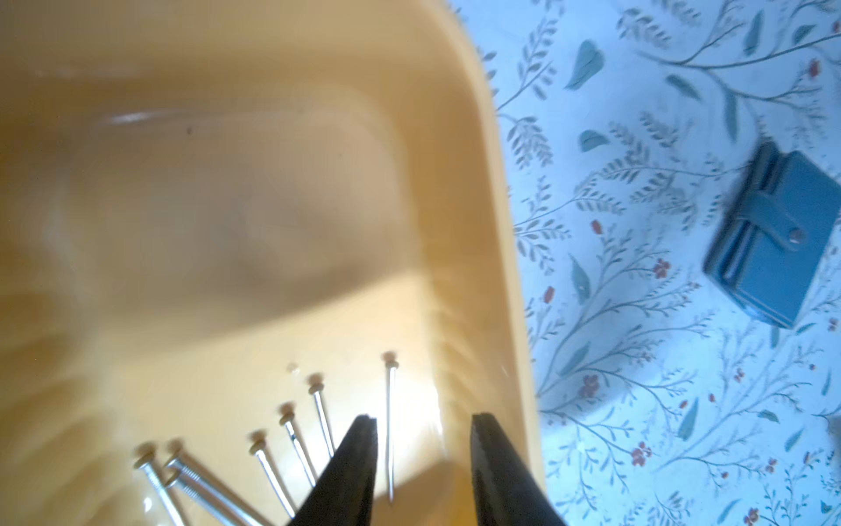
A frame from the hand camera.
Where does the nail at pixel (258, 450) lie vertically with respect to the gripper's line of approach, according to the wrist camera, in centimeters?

down 4.2 cm

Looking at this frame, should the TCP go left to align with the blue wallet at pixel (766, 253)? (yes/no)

no

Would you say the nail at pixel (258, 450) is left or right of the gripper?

left

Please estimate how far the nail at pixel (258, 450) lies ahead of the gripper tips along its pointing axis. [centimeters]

2.0 cm

